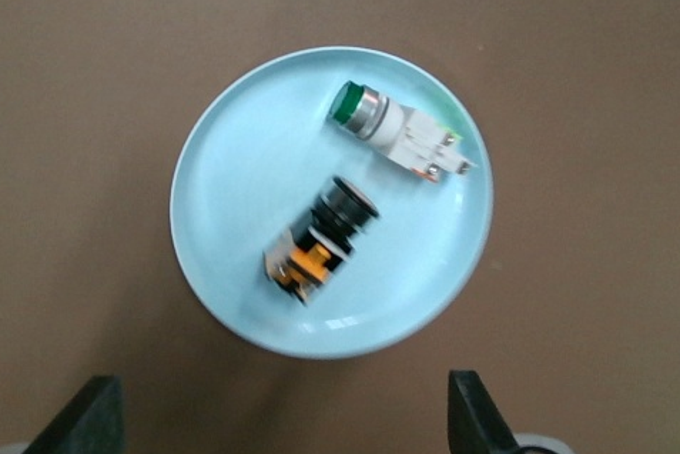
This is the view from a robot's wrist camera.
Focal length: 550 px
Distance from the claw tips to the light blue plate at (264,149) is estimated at 170 mm.
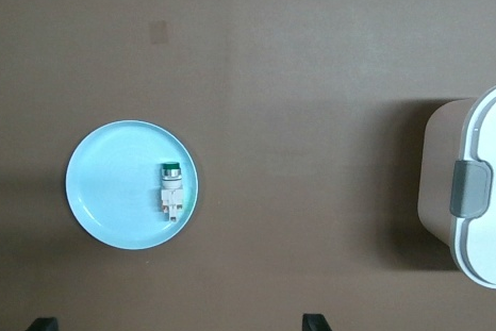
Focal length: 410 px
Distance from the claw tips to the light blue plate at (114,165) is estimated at 446 mm.
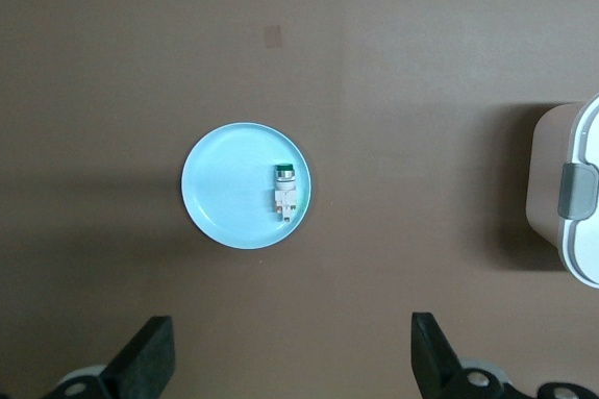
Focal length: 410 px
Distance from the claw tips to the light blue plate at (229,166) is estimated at 445 mm.
